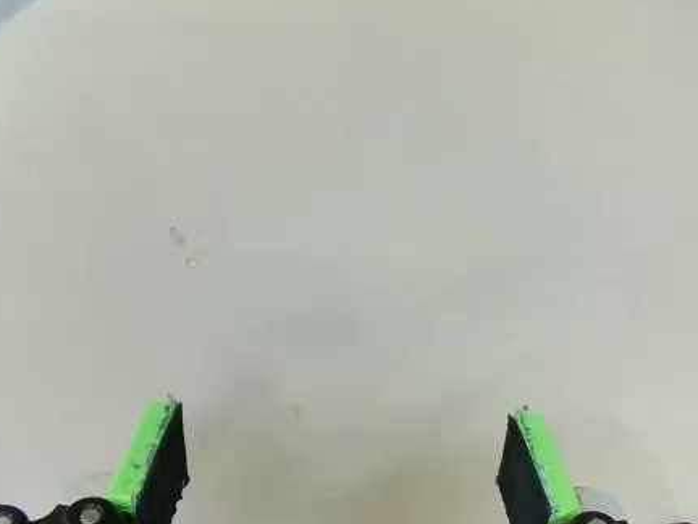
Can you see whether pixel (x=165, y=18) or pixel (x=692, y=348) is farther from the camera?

pixel (x=165, y=18)

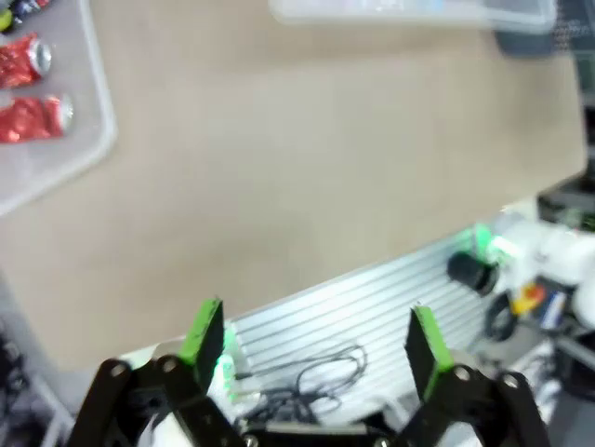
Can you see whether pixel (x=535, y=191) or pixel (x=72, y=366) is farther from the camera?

pixel (x=535, y=191)

